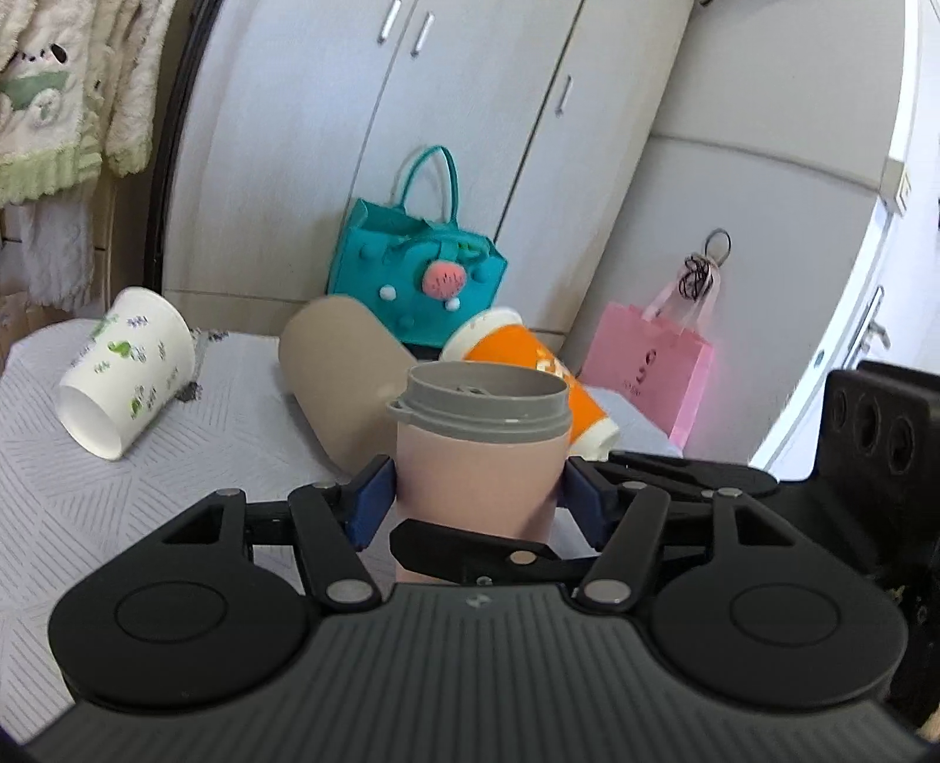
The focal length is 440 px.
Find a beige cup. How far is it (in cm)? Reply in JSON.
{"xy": [344, 367], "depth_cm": 22.7}
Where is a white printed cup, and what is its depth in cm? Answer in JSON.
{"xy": [135, 361], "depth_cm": 17.3}
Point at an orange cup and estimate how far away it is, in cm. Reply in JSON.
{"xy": [497, 335], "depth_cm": 32.8}
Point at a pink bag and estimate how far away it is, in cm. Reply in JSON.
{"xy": [644, 356], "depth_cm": 91.0}
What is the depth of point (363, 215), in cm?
69.0
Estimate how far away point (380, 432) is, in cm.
22.0
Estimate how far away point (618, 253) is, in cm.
111.3
